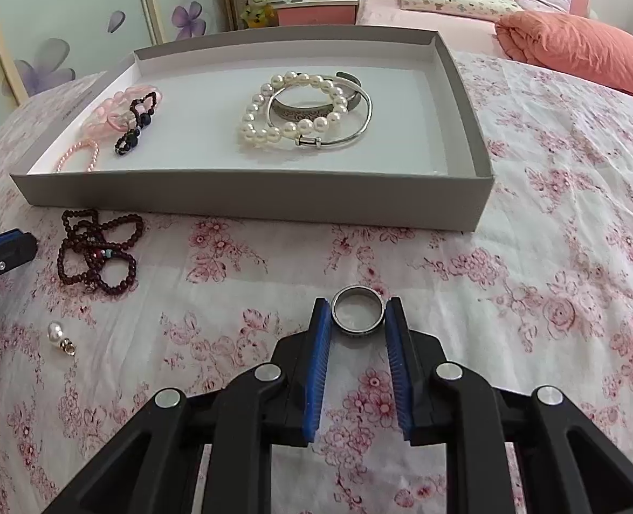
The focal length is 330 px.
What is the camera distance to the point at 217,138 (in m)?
0.207

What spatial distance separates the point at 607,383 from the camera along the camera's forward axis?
0.306 ft

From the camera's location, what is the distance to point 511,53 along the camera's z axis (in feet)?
2.941

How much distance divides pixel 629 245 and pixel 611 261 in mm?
25

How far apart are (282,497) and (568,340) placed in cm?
12.9

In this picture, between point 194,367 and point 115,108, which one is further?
point 115,108

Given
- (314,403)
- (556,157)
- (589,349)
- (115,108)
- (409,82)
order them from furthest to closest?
1. (115,108)
2. (409,82)
3. (556,157)
4. (589,349)
5. (314,403)

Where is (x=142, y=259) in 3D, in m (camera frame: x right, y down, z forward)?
(-0.091, 0.003, 0.156)

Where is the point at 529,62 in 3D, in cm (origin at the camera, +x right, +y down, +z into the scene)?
(67.3, -62.0, 77.0)

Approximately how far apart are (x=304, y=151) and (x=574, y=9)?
7.624ft

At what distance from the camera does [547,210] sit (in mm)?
149

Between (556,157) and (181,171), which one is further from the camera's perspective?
(556,157)

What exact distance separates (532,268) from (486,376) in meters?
0.059

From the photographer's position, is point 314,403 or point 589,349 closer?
point 314,403

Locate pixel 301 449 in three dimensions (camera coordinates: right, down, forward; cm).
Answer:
(-0.7, 6.8, 10.3)

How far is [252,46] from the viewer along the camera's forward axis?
26.8 cm

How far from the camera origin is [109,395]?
0.117 meters

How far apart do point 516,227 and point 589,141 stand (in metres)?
0.131

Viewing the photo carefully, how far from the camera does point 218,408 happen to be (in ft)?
0.240

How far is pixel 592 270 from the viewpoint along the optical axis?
0.407 feet

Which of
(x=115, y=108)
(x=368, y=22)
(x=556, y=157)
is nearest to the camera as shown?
(x=556, y=157)

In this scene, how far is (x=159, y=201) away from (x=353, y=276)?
0.107 m

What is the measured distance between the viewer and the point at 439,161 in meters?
0.174
